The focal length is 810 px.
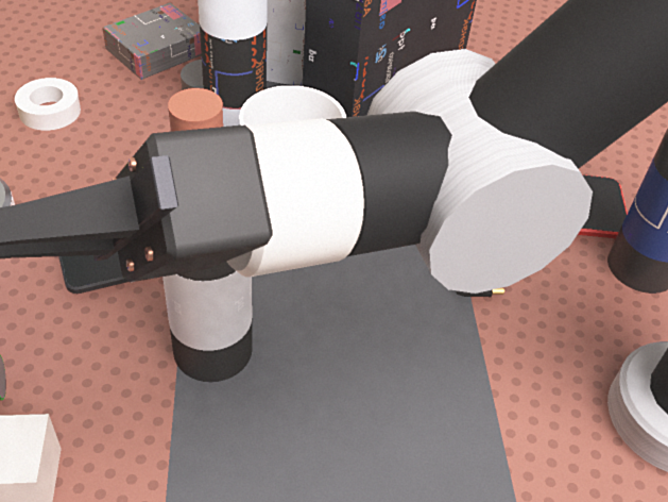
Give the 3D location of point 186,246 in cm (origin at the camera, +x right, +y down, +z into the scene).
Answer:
(-4.8, -0.2, 26.1)

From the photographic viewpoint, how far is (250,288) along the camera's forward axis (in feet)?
1.83

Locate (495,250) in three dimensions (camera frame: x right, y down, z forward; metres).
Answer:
(0.069, 0.000, 0.344)

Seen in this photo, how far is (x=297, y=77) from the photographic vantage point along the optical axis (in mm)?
845

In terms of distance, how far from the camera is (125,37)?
84.6 cm

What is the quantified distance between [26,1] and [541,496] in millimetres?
771

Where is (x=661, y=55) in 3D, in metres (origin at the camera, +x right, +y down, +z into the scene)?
(0.120, -0.072, 0.297)

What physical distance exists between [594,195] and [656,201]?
12.9cm

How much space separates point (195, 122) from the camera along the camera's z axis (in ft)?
1.45

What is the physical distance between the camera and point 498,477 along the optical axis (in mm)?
563

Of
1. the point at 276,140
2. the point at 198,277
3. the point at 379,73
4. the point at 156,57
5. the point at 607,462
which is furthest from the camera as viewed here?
the point at 156,57

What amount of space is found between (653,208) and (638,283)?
78 mm

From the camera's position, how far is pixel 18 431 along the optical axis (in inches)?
20.08

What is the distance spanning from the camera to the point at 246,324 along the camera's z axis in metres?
0.58

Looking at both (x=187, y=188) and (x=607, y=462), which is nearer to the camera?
(x=187, y=188)

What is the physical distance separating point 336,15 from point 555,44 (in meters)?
0.42

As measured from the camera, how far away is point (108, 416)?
575 mm

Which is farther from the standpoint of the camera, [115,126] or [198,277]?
[115,126]

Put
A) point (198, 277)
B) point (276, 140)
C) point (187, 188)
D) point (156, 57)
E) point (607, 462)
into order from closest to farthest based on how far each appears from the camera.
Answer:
1. point (187, 188)
2. point (276, 140)
3. point (198, 277)
4. point (607, 462)
5. point (156, 57)

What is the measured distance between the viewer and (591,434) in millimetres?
592

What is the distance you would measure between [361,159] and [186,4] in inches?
28.05

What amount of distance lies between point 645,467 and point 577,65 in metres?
0.37
